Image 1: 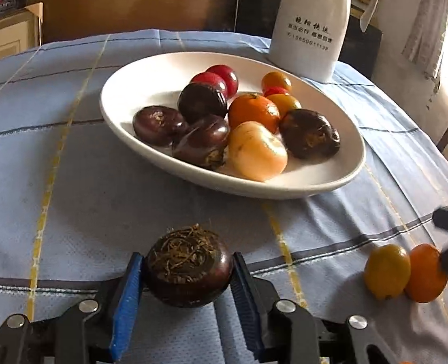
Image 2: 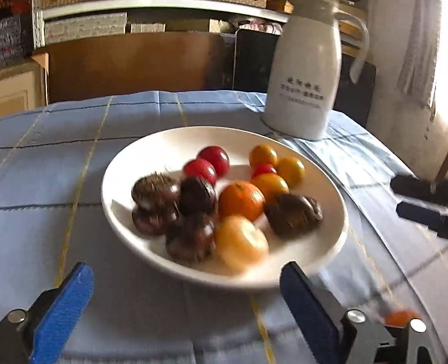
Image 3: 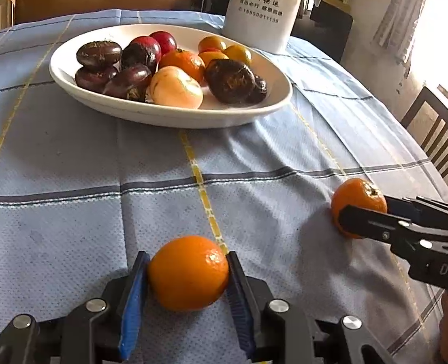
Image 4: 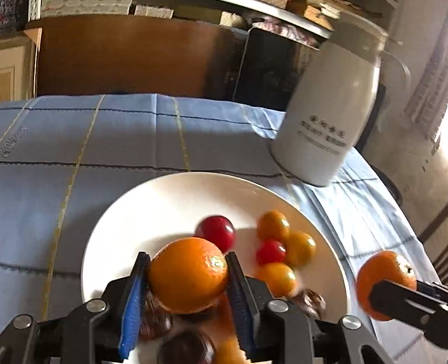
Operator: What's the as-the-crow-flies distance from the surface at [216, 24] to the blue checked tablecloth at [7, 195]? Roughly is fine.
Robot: 1062 mm
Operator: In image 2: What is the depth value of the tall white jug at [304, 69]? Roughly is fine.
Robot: 402 mm
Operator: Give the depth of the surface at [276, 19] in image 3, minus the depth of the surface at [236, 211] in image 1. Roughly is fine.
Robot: 225 mm
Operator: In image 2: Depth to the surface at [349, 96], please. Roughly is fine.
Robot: 1385 mm
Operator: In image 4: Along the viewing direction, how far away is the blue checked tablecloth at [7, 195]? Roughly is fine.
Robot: 217 mm
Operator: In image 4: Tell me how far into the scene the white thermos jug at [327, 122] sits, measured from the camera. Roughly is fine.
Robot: 360 mm
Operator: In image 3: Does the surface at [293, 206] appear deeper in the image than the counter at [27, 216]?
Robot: Yes
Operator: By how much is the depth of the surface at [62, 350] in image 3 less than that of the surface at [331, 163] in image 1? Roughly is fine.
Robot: 174 mm
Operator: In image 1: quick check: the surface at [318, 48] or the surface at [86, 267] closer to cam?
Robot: The surface at [86, 267]
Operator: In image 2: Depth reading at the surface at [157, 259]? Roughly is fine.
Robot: 158 mm
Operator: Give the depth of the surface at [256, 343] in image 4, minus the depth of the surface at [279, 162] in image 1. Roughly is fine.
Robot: -104 mm
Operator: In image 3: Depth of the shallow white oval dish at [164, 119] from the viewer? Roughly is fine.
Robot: 162 mm
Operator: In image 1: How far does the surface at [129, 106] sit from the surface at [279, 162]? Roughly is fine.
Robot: 144 mm
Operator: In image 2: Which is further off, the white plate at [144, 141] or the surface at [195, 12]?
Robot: The surface at [195, 12]
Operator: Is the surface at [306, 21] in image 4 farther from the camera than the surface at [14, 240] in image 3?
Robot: Yes
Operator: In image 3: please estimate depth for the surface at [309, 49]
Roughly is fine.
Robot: 548 mm
